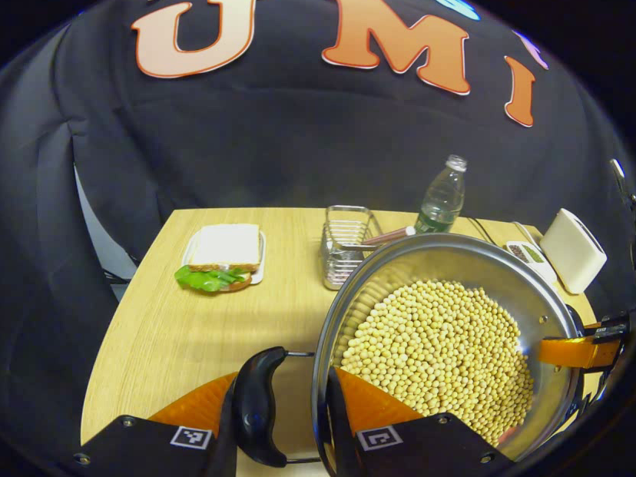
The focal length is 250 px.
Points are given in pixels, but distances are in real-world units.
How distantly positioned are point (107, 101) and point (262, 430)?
2.131ft

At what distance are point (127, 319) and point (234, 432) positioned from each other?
280 millimetres

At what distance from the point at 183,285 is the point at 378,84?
49.5 centimetres

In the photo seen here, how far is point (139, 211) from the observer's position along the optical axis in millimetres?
486

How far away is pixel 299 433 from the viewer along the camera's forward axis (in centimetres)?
15.9

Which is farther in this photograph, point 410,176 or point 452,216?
point 410,176

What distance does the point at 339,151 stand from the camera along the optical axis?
0.475 metres

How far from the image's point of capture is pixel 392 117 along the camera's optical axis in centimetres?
40.7

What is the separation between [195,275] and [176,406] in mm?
228

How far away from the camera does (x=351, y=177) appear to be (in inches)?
20.77

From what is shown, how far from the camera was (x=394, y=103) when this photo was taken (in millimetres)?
380

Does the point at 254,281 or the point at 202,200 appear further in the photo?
the point at 202,200

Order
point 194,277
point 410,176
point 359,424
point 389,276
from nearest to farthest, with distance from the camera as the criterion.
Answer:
point 359,424
point 389,276
point 194,277
point 410,176

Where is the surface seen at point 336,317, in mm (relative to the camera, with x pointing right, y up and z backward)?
(12, -50, -132)

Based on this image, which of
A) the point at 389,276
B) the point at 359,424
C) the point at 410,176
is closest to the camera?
the point at 359,424

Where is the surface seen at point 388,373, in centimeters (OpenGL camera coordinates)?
(5.6, -10.9, -15.0)

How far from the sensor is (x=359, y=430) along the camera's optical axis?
0.061 meters

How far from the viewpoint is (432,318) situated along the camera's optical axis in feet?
0.631

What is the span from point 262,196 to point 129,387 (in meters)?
0.508

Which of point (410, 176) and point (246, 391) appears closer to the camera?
point (246, 391)

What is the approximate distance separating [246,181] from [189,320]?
38.1cm

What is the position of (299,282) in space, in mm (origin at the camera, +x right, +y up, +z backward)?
(-24, -68, -331)

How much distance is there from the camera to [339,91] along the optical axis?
0.367 metres
